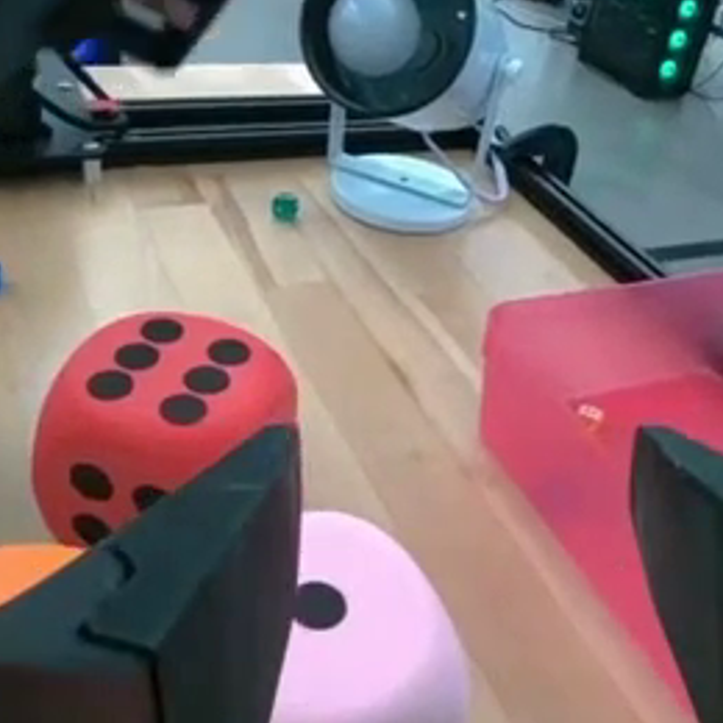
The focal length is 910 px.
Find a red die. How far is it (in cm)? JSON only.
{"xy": [171, 385], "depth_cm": 32.9}
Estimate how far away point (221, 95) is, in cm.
73.9
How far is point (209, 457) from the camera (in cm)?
31.3
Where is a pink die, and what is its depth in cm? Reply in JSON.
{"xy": [376, 677], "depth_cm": 24.3}
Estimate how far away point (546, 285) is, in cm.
59.2
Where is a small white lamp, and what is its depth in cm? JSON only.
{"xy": [412, 65], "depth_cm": 54.6}
